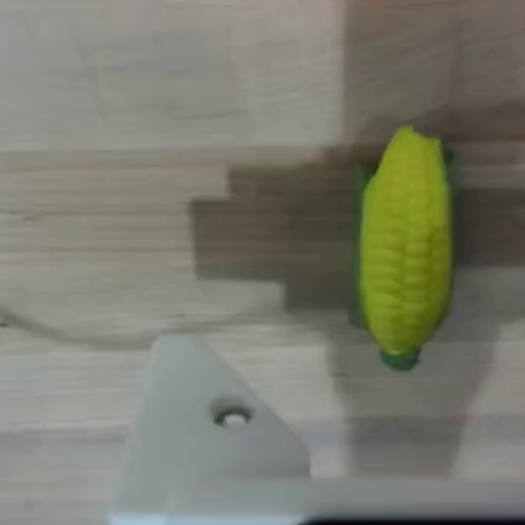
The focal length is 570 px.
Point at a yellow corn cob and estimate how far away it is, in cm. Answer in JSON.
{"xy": [405, 256], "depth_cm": 19.6}
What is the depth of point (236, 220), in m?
0.218
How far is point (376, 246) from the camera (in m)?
0.198
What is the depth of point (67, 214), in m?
0.215
